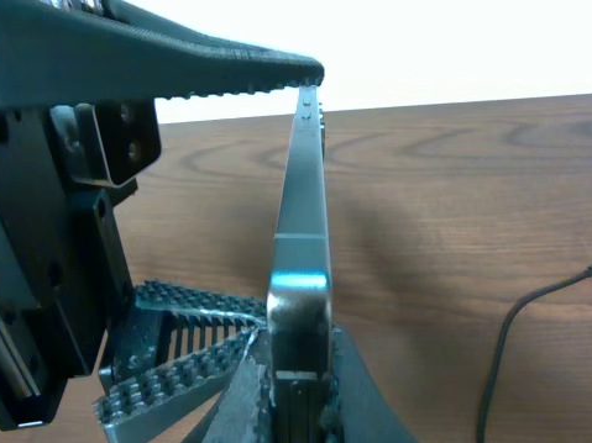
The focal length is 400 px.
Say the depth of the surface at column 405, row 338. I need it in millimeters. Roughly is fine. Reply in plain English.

370 mm or so.

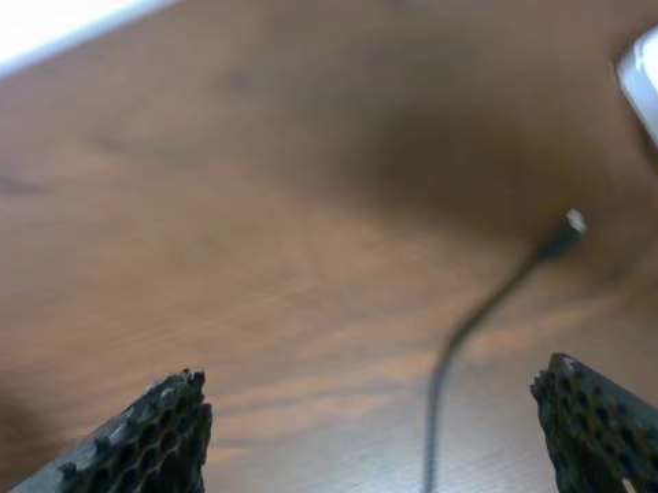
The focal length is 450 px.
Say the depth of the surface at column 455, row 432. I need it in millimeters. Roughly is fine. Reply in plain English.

251 mm or so.

